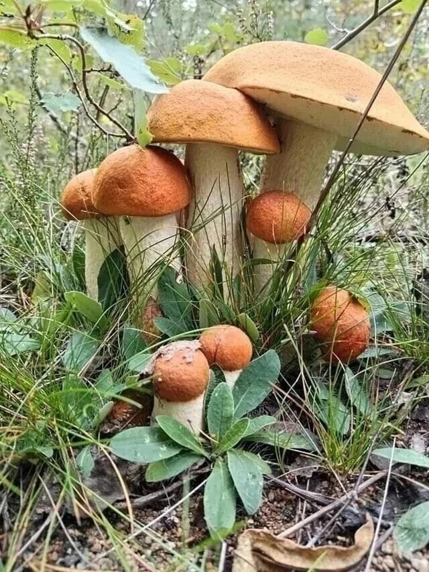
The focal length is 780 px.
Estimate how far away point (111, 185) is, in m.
0.544
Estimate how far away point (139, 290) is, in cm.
59.0
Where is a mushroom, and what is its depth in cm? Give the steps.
Position in the image: (212, 164)
Edges: (208, 82), (224, 279)
Span in pixels = √((224 − 208)² + (279 − 82)²) = 198 px
Real span ≈ 14.2 cm
Distance from the camera = focal length × real span / span in pixels = 780 × 14.2 / 198 = 55.9 cm
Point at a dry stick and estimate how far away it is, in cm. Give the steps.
Position in the image: (329, 507)
Edges: (278, 538), (385, 472)
Span in pixels = √((385 − 278)² + (538 − 472)²) = 126 px
Real span ≈ 7.7 cm
Distance from the camera = focal length × real span / span in pixels = 780 × 7.7 / 126 = 47.7 cm
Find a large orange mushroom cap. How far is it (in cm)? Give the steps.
Position in the image: (141, 183)
Edges: (94, 184), (188, 182)
Span in pixels = √((188 − 94)² + (184 − 182)²) = 94 px
Real span ≈ 6.7 cm
Distance from the camera = focal length × real span / span in pixels = 780 × 6.7 / 94 = 55.6 cm
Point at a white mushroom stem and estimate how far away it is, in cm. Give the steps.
Position in the image: (213, 210)
Edges: (208, 284), (214, 145)
Span in pixels = √((214 − 208)² + (284 − 145)²) = 139 px
Real span ≈ 10.8 cm
Distance from the camera = focal length × real span / span in pixels = 780 × 10.8 / 139 = 60.6 cm
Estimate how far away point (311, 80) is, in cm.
52.6
